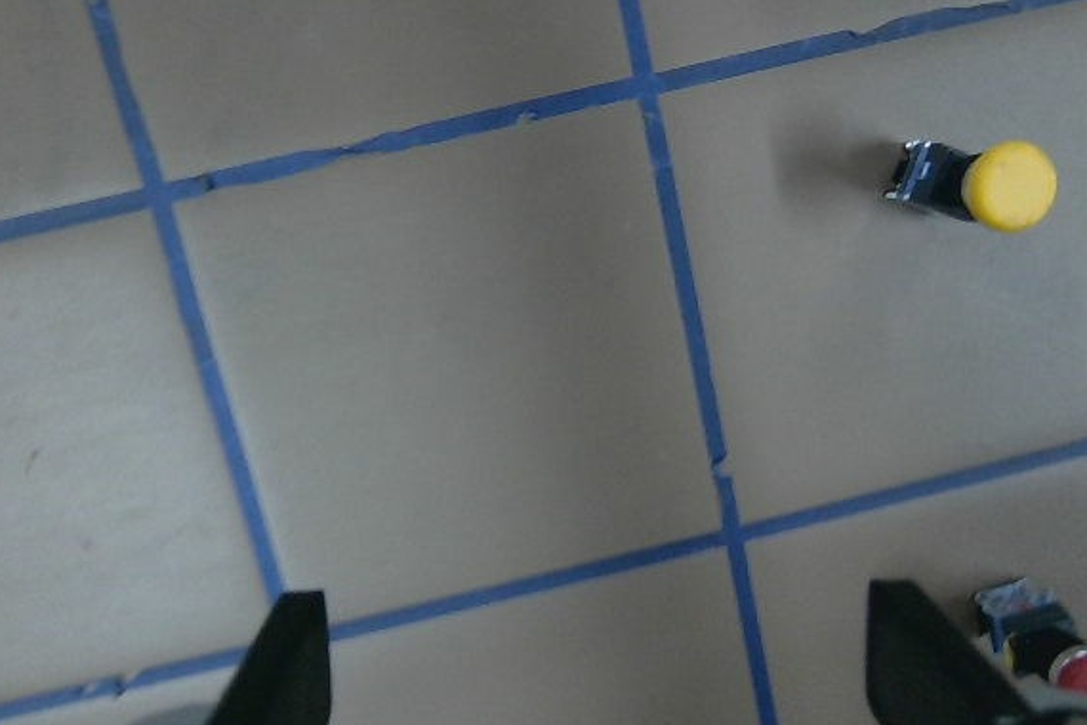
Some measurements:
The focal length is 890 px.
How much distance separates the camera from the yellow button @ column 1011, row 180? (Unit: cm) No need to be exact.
Approximately 37 cm.

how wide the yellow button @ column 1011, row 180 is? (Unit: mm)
About 37 mm, judging by the image.

